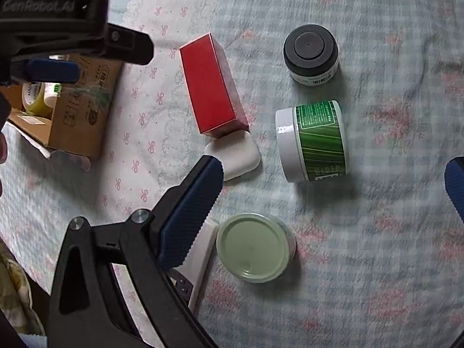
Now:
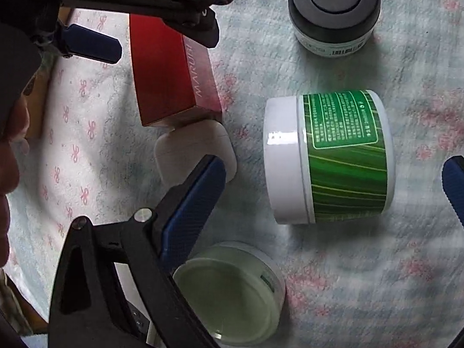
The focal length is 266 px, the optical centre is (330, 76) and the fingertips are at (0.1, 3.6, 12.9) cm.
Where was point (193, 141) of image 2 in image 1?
[232, 145]
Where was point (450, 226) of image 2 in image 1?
[408, 190]
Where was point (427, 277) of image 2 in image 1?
[397, 231]
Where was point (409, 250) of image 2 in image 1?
[380, 209]
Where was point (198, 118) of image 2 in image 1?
[233, 129]
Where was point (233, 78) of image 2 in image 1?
[254, 104]
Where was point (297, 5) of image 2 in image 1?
[288, 56]
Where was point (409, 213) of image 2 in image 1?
[373, 179]
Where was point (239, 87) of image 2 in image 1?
[259, 109]
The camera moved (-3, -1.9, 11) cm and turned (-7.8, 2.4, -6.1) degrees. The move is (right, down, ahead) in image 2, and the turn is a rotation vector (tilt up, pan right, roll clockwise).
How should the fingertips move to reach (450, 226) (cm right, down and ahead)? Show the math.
In image 1: (408, 190)
Lens distortion: too large to triangulate
Depth by eye ≈ 15.7 cm
Right of the camera ≈ 8.8 cm
Down from the camera ≈ 11.0 cm
Offset = (right, down, depth) - fingertips = (8.8, 11.0, 15.7) - (0.1, 3.6, 12.9) = (8.7, 7.4, 2.8) cm
Would the fingertips close on that exact spot? no
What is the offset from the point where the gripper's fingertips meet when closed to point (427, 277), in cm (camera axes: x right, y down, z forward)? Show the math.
In image 1: (397, 231)
Lens distortion: too large to triangulate
Depth by eye ≈ 14.8 cm
Right of the camera ≈ 7.3 cm
Down from the camera ≈ 15.3 cm
Offset = (right, down, depth) - fingertips = (7.3, 15.3, 14.8) - (0.1, 3.6, 12.9) = (7.2, 11.7, 1.9) cm
Would the fingertips close on that exact spot? no
